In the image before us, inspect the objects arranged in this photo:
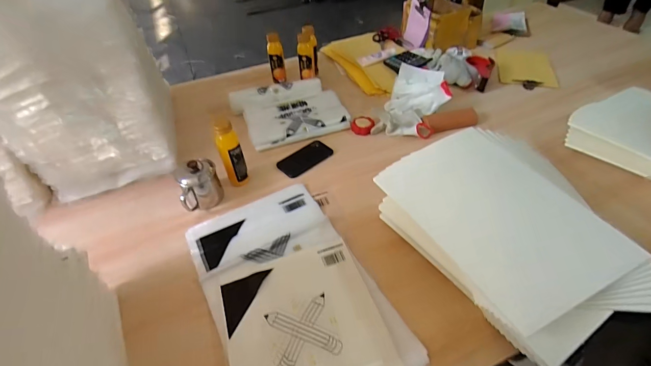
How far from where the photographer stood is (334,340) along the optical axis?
52.3 cm

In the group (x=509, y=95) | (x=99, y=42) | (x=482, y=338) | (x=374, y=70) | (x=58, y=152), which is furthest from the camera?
(x=374, y=70)

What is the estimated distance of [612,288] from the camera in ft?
1.576

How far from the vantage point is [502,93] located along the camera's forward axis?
1008 millimetres

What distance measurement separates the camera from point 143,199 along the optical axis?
799 millimetres

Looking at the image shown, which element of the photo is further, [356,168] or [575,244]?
[356,168]

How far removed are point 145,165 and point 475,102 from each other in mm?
982

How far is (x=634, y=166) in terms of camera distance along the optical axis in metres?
0.727

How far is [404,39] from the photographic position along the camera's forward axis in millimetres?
1259

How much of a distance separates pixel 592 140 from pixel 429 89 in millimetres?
415

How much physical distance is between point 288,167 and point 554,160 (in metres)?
0.699

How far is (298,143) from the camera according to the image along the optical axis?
893mm

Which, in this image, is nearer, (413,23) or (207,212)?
(207,212)

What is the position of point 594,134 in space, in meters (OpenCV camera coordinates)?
(0.658, -0.118, 0.799)

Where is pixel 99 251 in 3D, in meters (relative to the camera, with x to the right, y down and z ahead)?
(-0.450, 0.136, 0.651)

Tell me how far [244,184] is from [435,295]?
0.506 meters

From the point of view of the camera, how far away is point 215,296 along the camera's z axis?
0.603 m

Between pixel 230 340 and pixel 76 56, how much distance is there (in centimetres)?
57.4

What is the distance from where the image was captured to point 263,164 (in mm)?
853

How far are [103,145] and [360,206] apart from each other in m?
0.591

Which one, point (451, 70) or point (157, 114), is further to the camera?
point (451, 70)

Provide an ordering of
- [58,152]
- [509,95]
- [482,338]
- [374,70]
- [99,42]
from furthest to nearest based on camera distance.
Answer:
[374,70]
[509,95]
[58,152]
[99,42]
[482,338]

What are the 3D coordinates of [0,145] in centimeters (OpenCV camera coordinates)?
(-65.7, -7.7, 65.9)
